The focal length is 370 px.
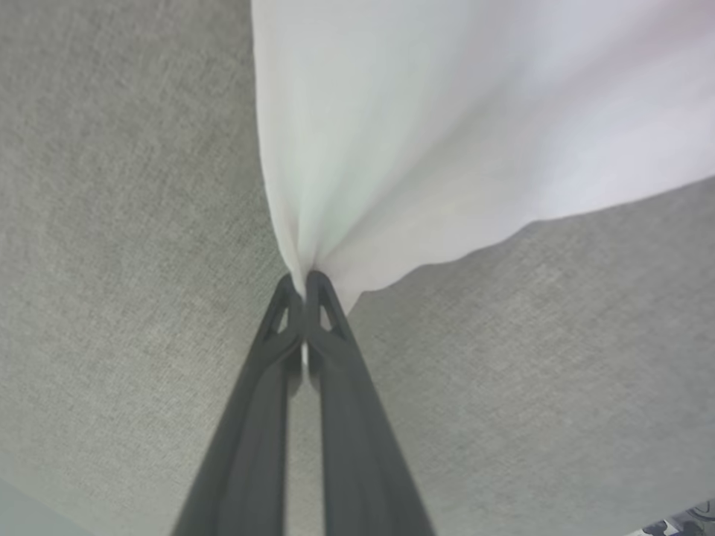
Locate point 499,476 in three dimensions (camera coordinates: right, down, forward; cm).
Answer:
(6.2, 9.1, 16.6)

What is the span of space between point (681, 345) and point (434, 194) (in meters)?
0.097

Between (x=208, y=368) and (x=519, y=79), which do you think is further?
(x=208, y=368)

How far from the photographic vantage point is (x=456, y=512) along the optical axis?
0.182m

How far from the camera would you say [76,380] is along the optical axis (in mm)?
165

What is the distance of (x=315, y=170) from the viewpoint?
10.5 cm

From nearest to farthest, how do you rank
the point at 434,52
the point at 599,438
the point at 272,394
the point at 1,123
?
1. the point at 272,394
2. the point at 434,52
3. the point at 1,123
4. the point at 599,438

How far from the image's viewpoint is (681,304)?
4.60 inches

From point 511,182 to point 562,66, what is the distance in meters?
0.030

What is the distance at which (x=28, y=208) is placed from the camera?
12.5 centimetres

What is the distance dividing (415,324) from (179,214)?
3.48 inches

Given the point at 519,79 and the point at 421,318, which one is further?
the point at 421,318

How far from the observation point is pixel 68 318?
147 millimetres

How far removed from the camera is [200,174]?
0.360 ft

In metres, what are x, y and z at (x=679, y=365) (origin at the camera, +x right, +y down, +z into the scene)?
(0.109, 0.033, 0.130)

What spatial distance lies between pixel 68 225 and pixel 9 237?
35mm

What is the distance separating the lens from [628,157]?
9.9cm

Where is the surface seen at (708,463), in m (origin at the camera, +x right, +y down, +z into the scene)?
(0.150, 0.084, 0.162)

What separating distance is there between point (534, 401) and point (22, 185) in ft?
0.677

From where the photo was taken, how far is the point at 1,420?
7.78 inches

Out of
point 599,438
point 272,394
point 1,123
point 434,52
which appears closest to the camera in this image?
point 272,394
